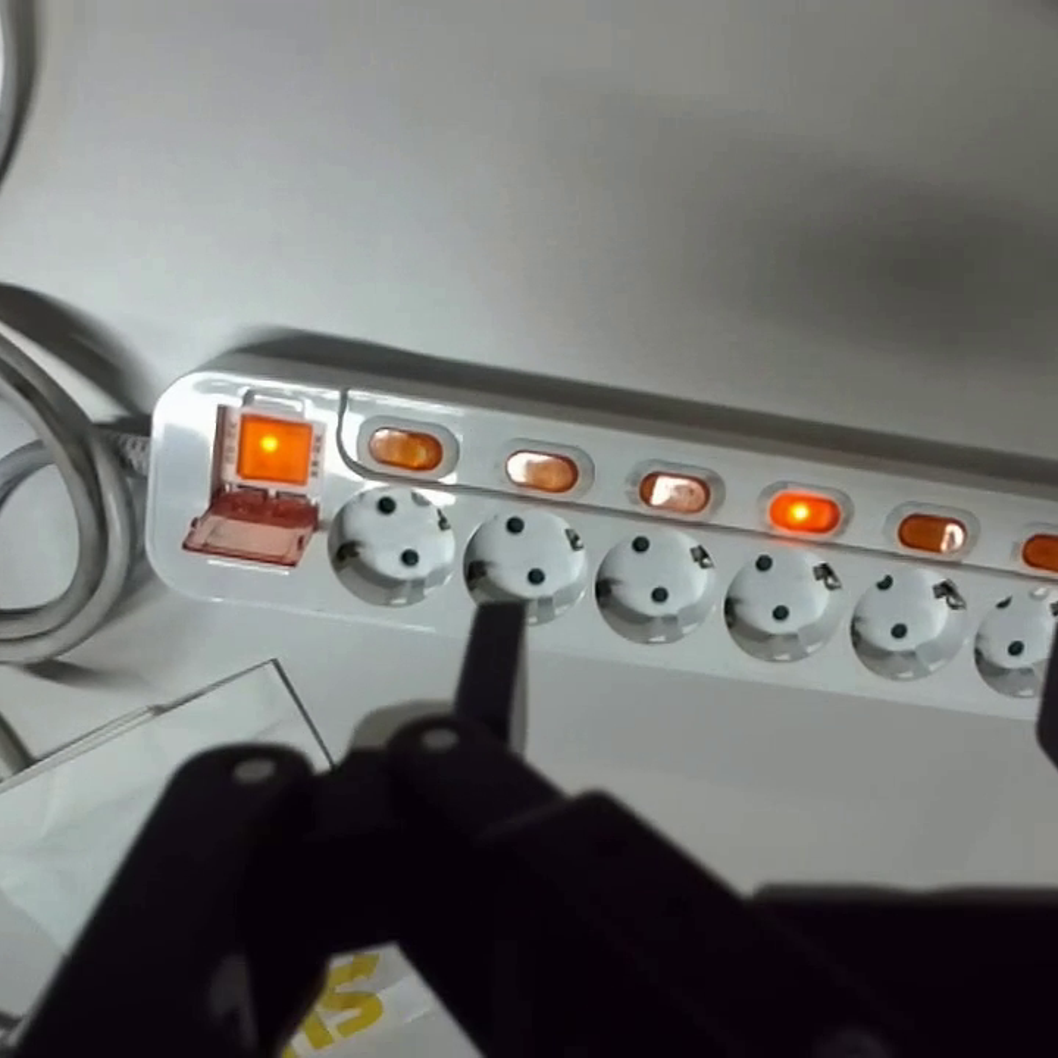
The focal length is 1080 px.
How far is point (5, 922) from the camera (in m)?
0.41
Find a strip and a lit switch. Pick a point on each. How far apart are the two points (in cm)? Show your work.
Strip: pixel (603, 513), depth: about 33.6 cm
Lit switch: pixel (803, 513), depth: about 34.1 cm
Gap across the image: about 6.3 cm
Depth gap = 34.1 - 33.6 = 0.5 cm
Total distance = sqrt(gap across the image^2 + depth gap^2) = sqrt(6.3^2 + 0.5^2) = 6.3 cm
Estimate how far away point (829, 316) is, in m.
0.36
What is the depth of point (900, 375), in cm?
36.5
